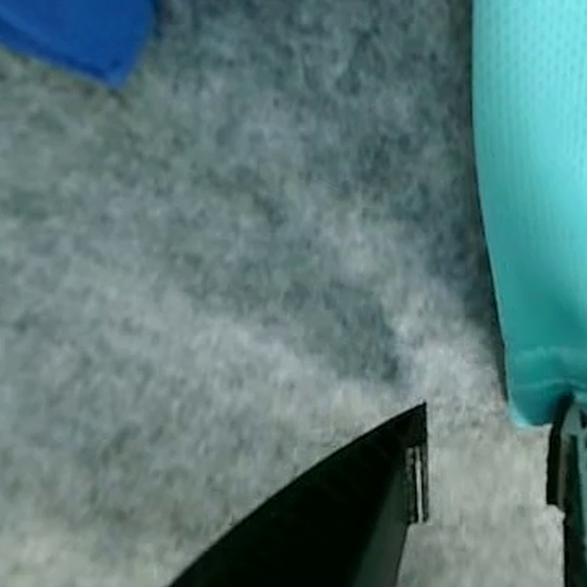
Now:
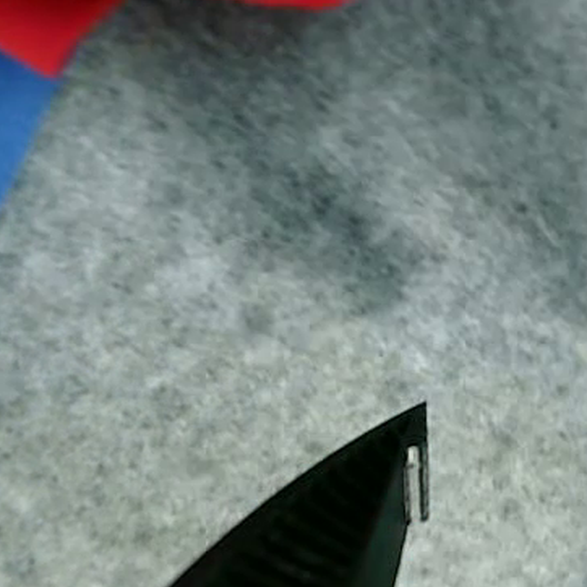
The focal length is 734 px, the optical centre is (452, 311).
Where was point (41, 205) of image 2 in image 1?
out of view
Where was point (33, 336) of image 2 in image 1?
out of view
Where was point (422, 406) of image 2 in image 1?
on the gripper
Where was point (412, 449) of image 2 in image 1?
on the gripper
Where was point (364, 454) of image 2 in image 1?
on the gripper
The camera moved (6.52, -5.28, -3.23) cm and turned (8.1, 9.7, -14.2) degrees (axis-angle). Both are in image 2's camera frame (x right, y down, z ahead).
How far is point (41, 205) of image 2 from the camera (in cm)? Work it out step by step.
In image 1: out of view, so can't triangulate
Estimated depth ≈ 12.2 cm
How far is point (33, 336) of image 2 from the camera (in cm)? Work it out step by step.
In image 1: out of view, so can't triangulate
Estimated depth ≈ 13.0 cm
